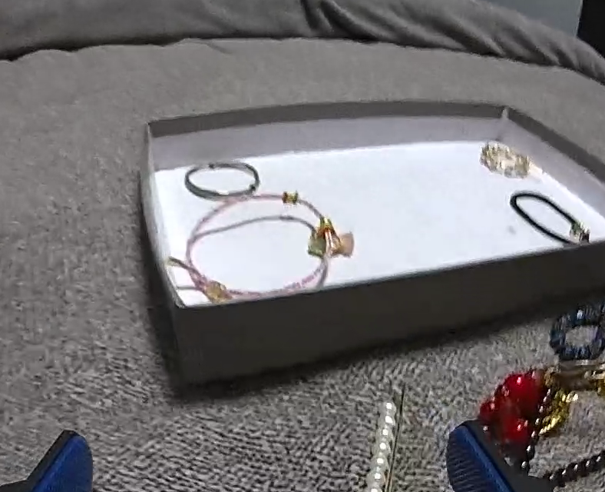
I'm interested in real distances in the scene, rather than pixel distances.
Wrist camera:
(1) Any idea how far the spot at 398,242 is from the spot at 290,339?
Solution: around 10.7 cm
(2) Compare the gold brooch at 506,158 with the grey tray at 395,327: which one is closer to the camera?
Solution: the grey tray
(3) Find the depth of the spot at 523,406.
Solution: around 13.9 cm
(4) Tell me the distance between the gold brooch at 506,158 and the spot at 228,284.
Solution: around 25.1 cm
